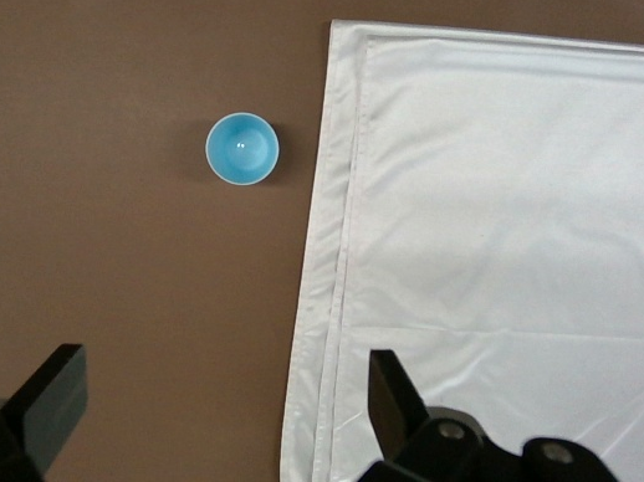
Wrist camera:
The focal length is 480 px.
[request] find the forward offset of the blue cup from the fingertips along the approach axis
[reply] roughly 0.436 m
[request] Does the ray from the fingers go within 0.03 m of the blue cup?
[reply] no
